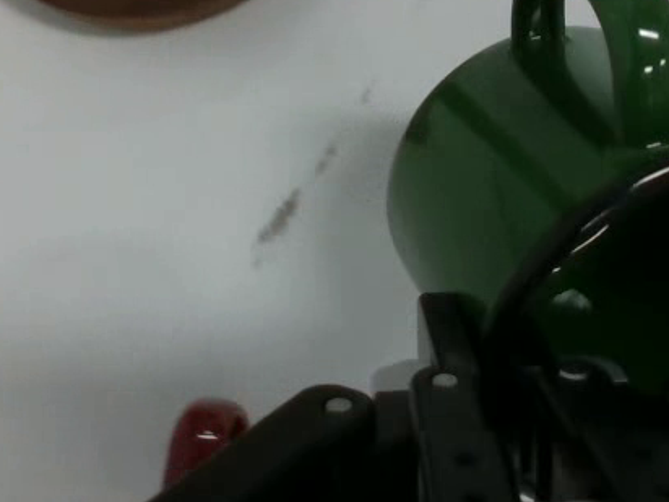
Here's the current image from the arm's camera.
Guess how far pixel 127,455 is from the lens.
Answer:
314 millimeters
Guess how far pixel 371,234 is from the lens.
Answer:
321 millimeters
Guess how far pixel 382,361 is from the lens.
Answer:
315 millimeters
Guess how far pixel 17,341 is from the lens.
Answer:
321 millimeters
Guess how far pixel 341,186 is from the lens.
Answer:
324 millimeters
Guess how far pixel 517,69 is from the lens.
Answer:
208 millimeters
